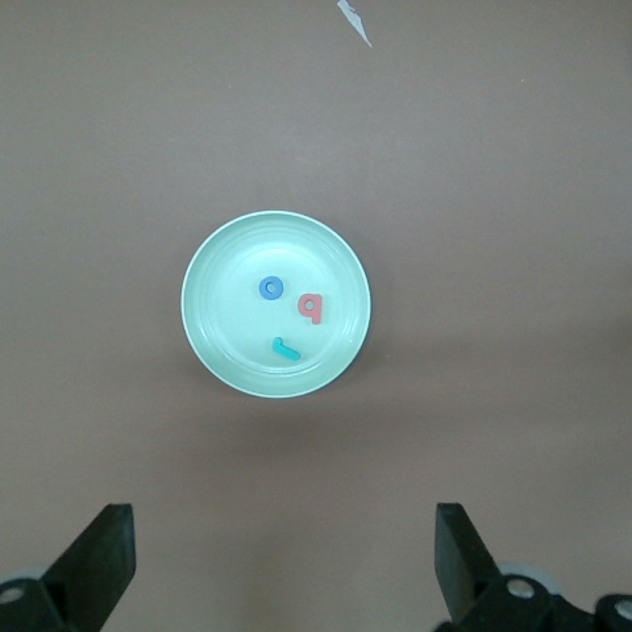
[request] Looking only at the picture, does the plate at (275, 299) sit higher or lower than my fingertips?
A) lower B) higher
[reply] B) higher
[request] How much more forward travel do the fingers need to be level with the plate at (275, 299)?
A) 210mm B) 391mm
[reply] B) 391mm
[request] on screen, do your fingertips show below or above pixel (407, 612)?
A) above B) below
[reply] A) above
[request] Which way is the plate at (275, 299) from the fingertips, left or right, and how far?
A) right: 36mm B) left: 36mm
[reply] B) left: 36mm
